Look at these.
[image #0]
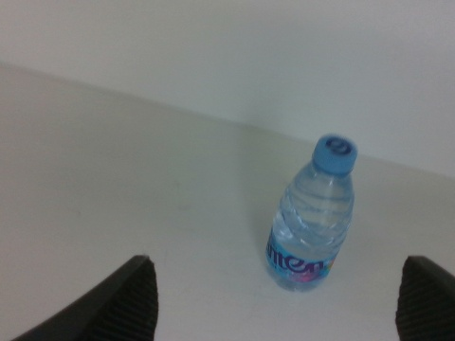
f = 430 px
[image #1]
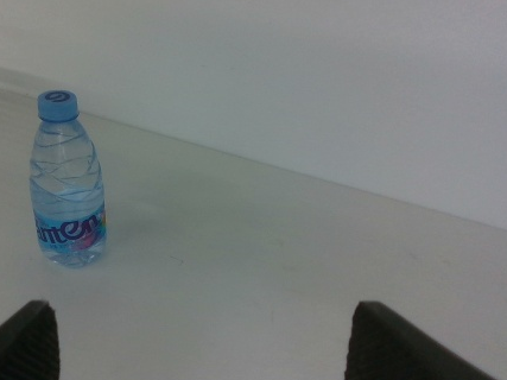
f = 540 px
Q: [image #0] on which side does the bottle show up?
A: right
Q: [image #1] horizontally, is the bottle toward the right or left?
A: left
